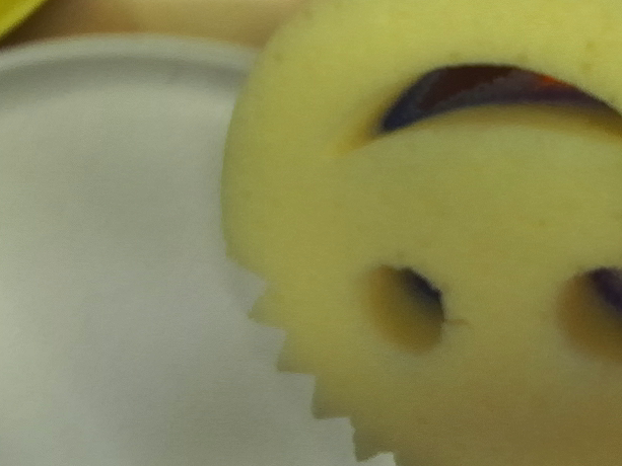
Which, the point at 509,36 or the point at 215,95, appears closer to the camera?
the point at 509,36

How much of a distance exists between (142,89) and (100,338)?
0.07 meters

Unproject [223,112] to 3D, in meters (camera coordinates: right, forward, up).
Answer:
(-0.021, 0.262, 0.029)

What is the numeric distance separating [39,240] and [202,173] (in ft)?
0.16

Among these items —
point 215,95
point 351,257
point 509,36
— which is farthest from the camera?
point 215,95

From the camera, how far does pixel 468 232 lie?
164 millimetres

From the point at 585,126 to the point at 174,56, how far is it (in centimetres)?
11.6

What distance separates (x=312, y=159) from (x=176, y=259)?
122 millimetres

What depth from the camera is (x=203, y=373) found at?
29.5 centimetres

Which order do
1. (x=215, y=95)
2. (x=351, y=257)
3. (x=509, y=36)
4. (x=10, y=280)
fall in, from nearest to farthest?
1. (x=509, y=36)
2. (x=351, y=257)
3. (x=215, y=95)
4. (x=10, y=280)

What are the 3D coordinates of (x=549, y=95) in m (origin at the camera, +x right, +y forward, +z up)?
(0.034, 0.154, 0.020)

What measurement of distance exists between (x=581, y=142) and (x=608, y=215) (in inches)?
0.47

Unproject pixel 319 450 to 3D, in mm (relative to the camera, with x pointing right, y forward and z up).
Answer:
(2, 298, -60)

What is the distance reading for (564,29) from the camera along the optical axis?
0.14 metres

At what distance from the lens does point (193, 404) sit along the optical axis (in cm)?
29.9

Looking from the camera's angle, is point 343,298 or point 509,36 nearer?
point 509,36

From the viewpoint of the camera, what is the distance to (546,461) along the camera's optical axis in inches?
6.98

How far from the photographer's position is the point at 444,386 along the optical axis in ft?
0.58

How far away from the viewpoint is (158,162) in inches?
10.71

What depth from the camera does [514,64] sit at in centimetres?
14.8

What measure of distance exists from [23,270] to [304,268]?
0.451 feet

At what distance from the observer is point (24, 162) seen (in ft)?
0.92

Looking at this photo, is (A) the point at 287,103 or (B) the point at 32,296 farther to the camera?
(B) the point at 32,296
